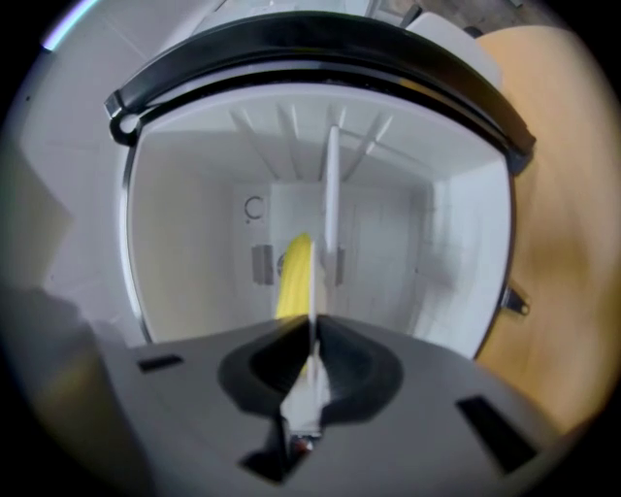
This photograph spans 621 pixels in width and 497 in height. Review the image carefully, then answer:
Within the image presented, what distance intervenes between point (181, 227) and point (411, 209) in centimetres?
39.0

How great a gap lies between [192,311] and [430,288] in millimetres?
381

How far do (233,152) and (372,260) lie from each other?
0.963 feet

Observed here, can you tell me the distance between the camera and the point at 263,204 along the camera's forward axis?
0.273 m

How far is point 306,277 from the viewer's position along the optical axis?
0.141 metres

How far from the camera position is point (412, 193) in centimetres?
25.9

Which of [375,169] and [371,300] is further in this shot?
[371,300]

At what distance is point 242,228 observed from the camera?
277 mm

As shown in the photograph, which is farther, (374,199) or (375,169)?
(374,199)

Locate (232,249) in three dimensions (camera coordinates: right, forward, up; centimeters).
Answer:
(-16.3, 27.5, -0.9)

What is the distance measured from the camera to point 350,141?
12.4 centimetres

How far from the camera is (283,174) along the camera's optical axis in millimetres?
222

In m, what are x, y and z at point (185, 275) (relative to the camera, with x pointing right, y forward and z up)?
(-0.163, 0.151, -0.038)

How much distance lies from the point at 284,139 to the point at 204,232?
0.170 m

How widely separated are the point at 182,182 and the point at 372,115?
0.210 m

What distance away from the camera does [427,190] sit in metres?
0.219

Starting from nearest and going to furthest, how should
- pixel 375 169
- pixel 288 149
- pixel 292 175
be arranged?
pixel 288 149 → pixel 375 169 → pixel 292 175

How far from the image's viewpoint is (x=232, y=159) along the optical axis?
155 millimetres

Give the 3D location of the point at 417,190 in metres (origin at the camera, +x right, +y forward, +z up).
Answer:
(0.207, 0.243, 0.108)

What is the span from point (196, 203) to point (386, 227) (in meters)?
0.330

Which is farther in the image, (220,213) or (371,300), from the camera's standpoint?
(371,300)

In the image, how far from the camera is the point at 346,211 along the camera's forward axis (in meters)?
0.274

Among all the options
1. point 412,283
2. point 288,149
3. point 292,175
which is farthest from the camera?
point 412,283
